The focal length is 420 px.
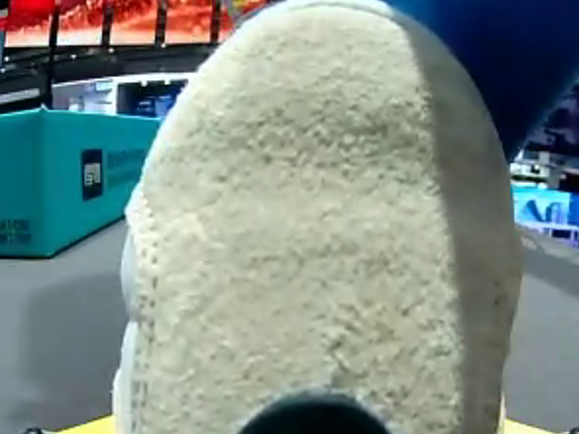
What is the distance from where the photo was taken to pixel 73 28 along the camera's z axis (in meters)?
4.624

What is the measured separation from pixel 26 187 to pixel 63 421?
278 millimetres

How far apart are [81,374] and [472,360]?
17.8 cm

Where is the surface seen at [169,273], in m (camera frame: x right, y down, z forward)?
(-0.017, 0.008, 0.058)

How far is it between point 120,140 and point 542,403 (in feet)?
1.744

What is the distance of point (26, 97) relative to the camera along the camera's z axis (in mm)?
4741

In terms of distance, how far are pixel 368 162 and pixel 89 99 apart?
5.719 m

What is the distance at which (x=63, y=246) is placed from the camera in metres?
0.375

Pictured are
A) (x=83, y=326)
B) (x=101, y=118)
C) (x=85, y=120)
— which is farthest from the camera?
(x=101, y=118)

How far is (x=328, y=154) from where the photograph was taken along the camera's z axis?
5.7cm

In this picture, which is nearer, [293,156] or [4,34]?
[293,156]

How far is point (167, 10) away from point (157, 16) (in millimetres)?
146

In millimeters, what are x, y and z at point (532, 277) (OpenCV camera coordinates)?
(218, 50, 324)

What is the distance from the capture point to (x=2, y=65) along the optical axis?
455.8 cm

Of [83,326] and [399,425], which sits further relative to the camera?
[83,326]

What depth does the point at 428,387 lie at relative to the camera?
0.173ft

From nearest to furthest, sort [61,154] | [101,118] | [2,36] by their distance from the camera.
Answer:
[61,154]
[101,118]
[2,36]

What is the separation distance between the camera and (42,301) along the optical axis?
25.2 centimetres

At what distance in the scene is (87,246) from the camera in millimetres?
394

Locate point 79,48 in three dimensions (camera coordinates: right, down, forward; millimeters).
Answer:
(-2810, -2308, 4724)

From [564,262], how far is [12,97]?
627.3cm

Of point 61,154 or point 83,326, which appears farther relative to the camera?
point 61,154

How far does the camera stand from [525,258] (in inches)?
15.23
